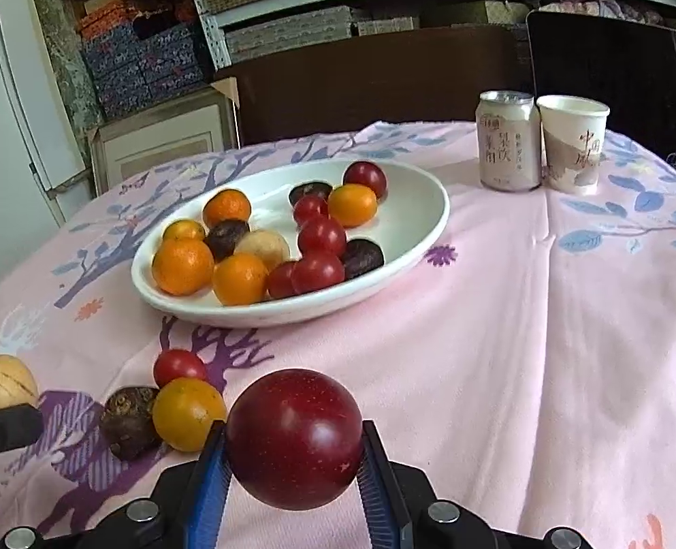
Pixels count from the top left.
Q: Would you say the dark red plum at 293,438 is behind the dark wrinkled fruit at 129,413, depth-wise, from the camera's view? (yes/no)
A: no
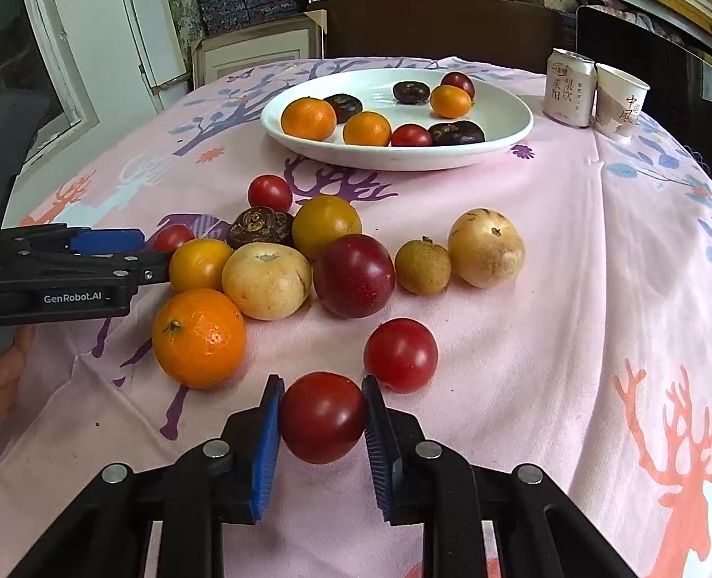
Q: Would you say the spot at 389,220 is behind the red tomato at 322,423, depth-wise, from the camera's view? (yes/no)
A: yes
